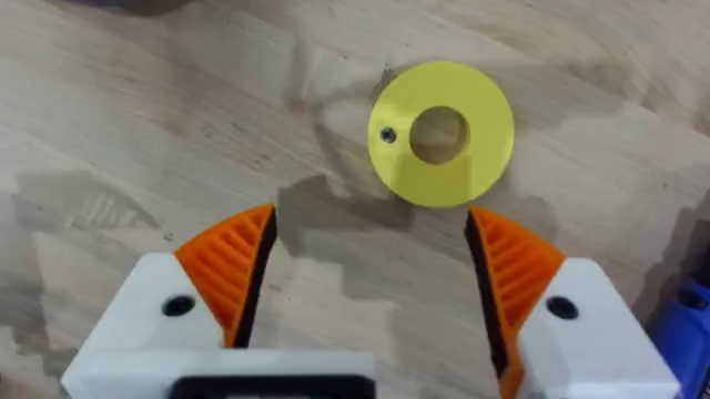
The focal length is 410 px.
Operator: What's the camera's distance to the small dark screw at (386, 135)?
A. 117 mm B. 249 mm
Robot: B
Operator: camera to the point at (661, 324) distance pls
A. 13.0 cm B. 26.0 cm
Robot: B
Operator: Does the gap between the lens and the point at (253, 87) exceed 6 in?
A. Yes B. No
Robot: A
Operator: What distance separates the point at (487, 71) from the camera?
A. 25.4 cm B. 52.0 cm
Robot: A
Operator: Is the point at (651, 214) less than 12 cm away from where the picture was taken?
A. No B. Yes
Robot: A
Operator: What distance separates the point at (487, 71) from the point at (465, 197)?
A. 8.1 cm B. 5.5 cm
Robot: A
